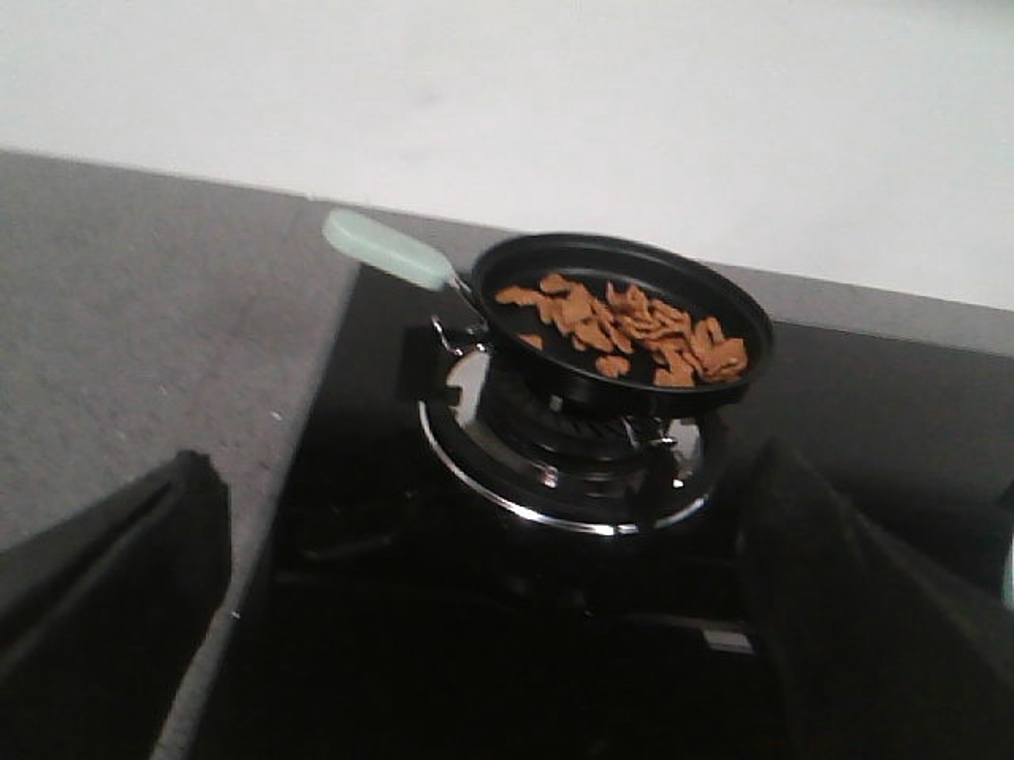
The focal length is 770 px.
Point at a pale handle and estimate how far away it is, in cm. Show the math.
Position in the image: (354, 233)
Opposite edges: (325, 222), (453, 279)
Size in pixels = sqrt((453 - 325)^2 + (279 - 222)^2) = 140 px
True size ≈ 6.6 cm
Distance = focal length * true size / size in pixels = 770 * 6.6 / 140 = 36.3 cm
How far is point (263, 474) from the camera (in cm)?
38.5
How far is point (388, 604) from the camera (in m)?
0.331
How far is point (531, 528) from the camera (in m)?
0.381
